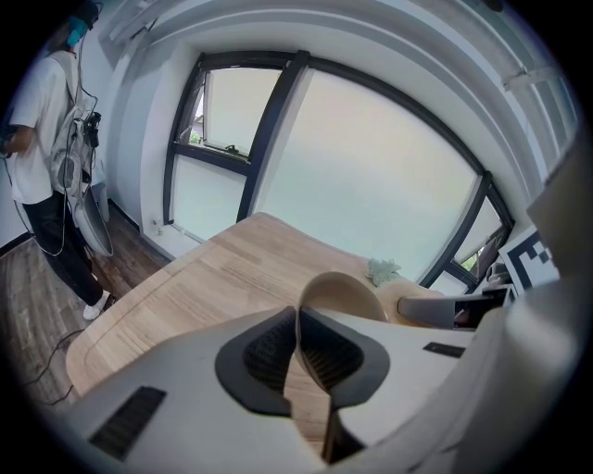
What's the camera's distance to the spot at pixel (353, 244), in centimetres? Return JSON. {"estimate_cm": 101.1}
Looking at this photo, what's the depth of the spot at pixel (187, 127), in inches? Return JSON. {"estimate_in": 34.2}
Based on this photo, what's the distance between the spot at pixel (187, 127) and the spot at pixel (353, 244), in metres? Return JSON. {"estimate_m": 1.745}
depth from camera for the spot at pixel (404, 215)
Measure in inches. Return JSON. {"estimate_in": 33.8}
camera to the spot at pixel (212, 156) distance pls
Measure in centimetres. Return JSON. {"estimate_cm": 86.2}
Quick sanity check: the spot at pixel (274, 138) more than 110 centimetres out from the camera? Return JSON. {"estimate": false}
